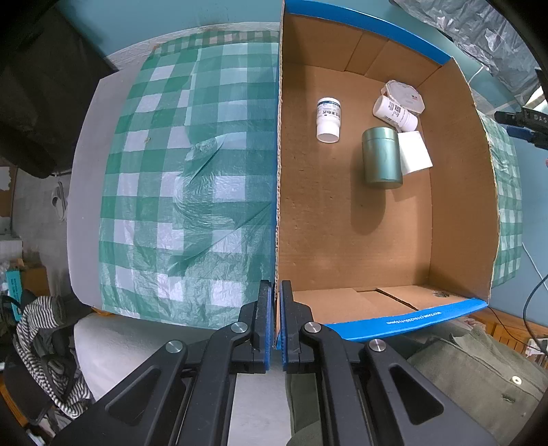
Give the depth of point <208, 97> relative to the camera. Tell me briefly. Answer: Point <208, 97> appears at a camera distance of 21.9 cm.
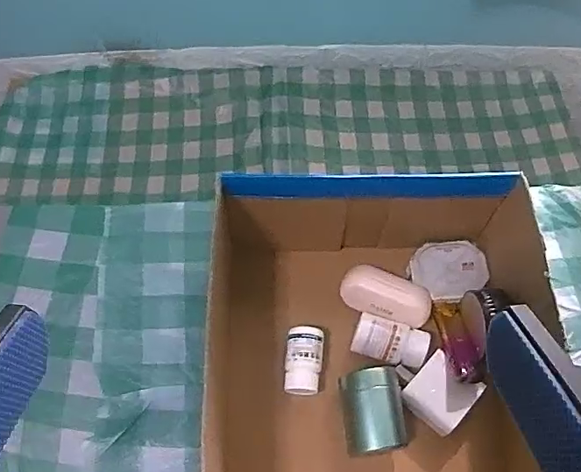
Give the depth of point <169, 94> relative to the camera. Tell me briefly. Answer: Point <169, 94> appears at a camera distance of 97.9 cm.
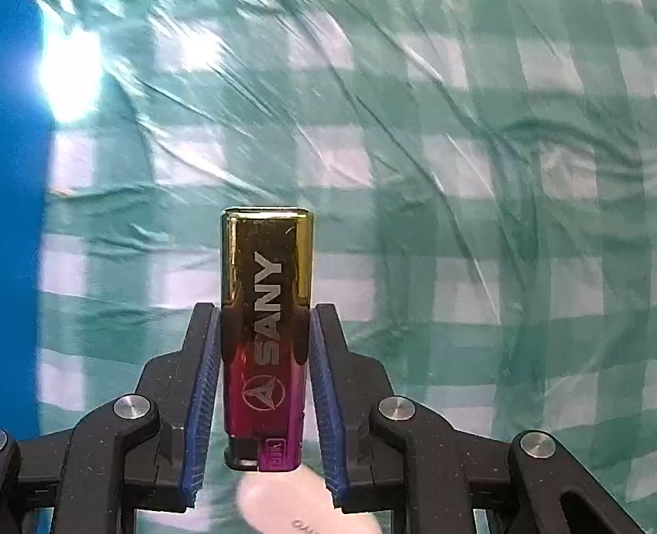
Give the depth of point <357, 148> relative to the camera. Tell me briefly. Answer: Point <357, 148> appears at a camera distance of 21.4 cm.
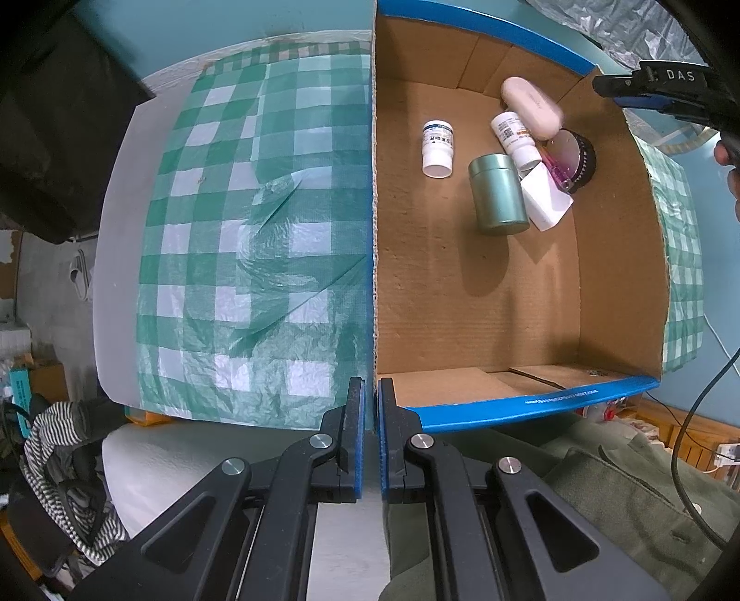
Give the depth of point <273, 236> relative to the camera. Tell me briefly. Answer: Point <273, 236> appears at a camera distance of 22.5 cm.
